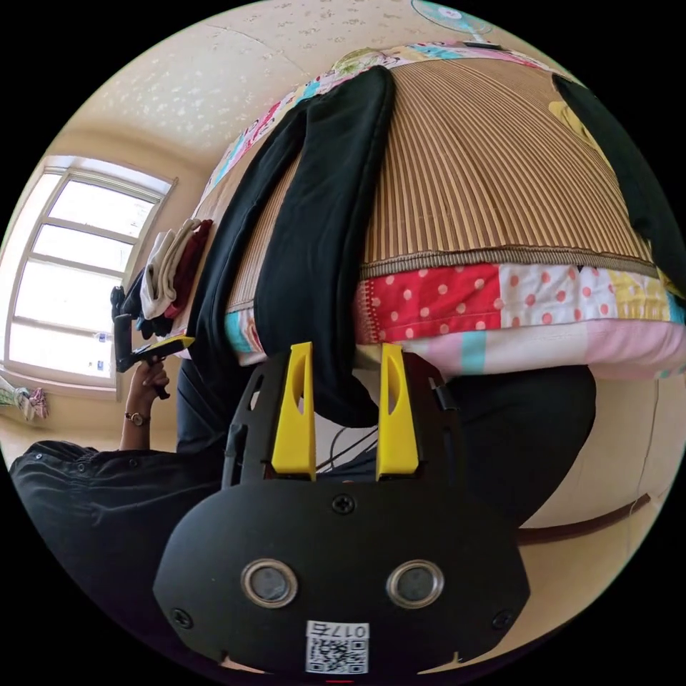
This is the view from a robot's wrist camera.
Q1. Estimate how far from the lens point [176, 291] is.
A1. Maybe 16.8 inches.

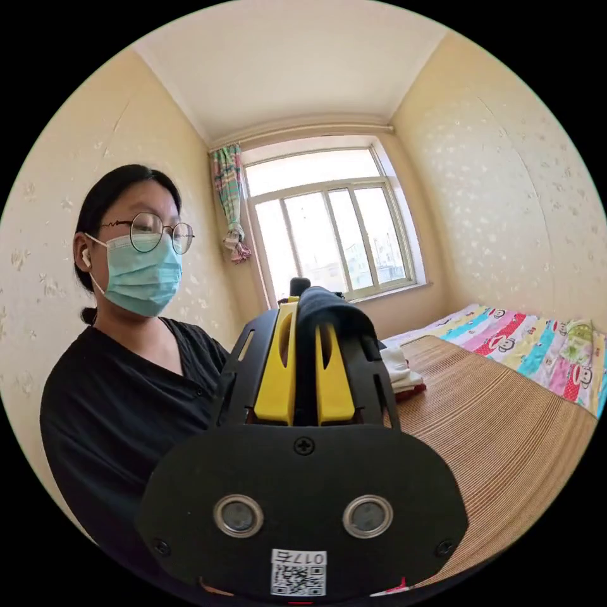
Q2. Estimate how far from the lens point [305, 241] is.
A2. Maybe 66.8 inches.

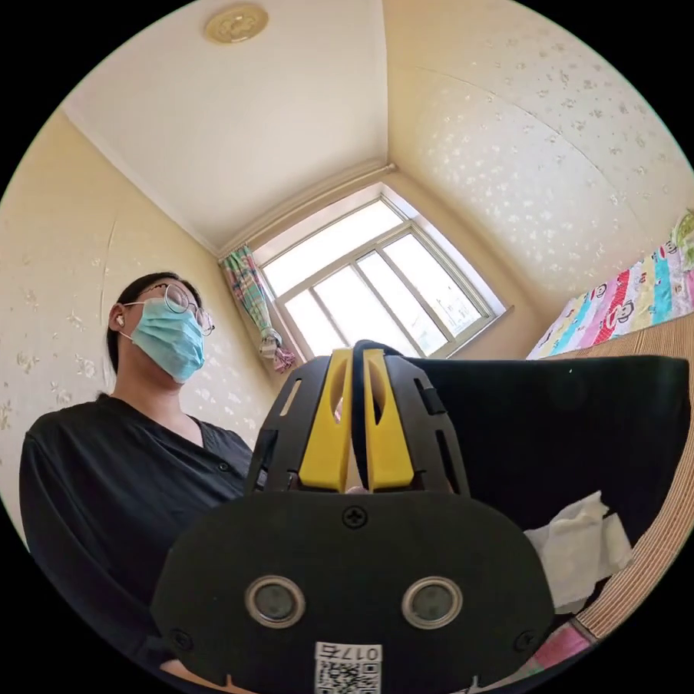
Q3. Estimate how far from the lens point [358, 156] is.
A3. Maybe 67.1 inches.

